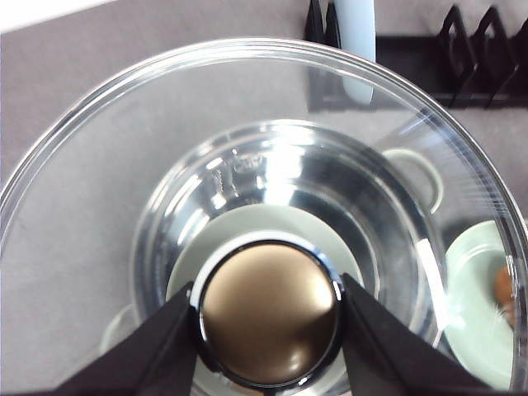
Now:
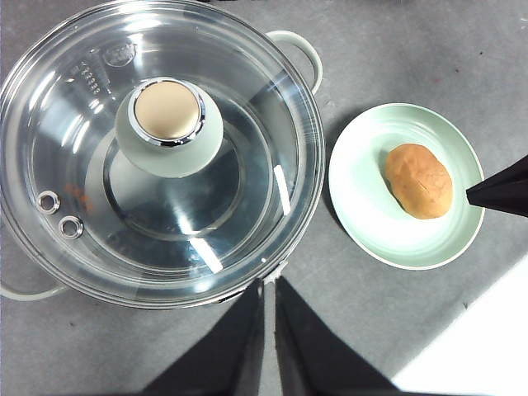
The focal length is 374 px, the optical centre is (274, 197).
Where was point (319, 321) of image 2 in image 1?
on the gripper
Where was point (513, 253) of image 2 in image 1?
out of view
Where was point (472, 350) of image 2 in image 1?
out of view
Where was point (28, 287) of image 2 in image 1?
hidden
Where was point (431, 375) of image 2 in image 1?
out of view
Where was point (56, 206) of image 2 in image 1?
hidden
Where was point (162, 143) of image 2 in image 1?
hidden
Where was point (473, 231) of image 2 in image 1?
out of view
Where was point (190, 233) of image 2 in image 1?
hidden
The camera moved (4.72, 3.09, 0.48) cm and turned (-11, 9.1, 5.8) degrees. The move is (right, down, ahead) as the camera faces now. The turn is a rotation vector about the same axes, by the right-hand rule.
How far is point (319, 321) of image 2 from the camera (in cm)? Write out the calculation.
In image 1: it moves with the camera, so can't triangulate
Depth ≈ 9.6 cm
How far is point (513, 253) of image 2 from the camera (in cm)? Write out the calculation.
In image 1: out of view, so can't triangulate
Depth ≈ 48.9 cm
